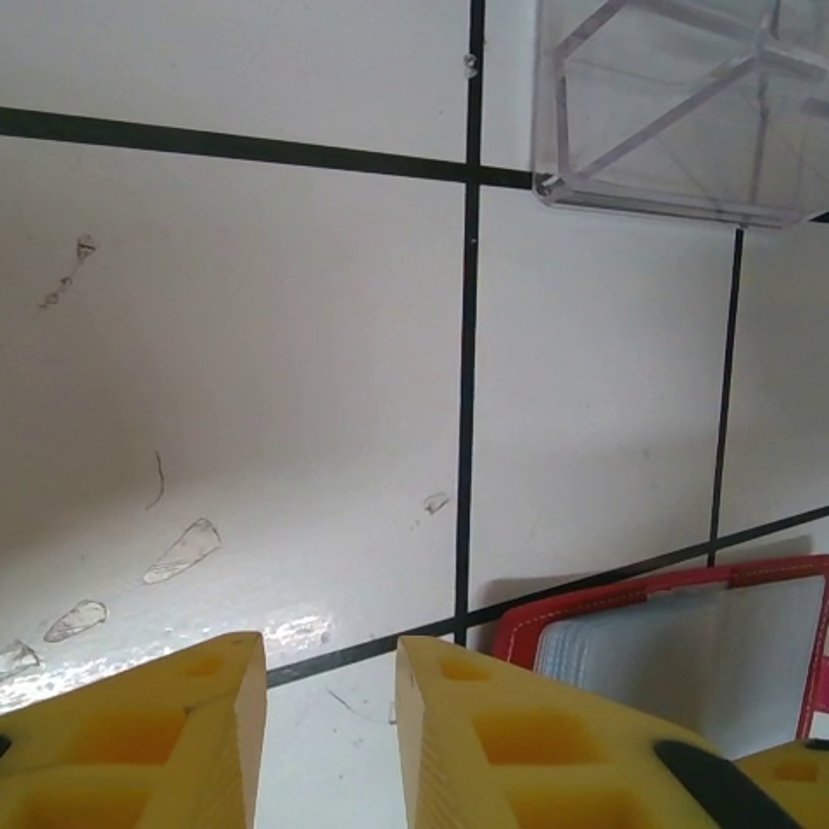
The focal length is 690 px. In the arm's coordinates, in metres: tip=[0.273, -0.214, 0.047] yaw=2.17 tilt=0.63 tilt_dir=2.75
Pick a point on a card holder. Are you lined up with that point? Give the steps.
Card holder: pixel (688, 650)
Going straight down, the gripper lands at: (220, 579)
Gap right in the picture ≈ 0.132 m
Gap up in the picture ≈ -0.043 m
Picture right, in the arm's axes = (cos(yaw), sin(yaw)) = (cos(2.17), sin(2.17)) = (-0.564, 0.826)
Picture up, in the arm's axes = (-sin(yaw), cos(yaw)) = (-0.826, -0.564)
Move = gap right × picture right + gap up × picture up = 0.132 × (-0.564, 0.826) + (-0.043) × (-0.826, -0.564) = (-0.039, 0.133) m
Target = tip + move = (0.273, -0.214) + (-0.039, 0.133) = (0.234, -0.081) m
Length of the move = √((-0.039)² + 0.133²) = 0.139 m
Lined up (within 0.02 m)? 0.139 ≥ 0.02, so no
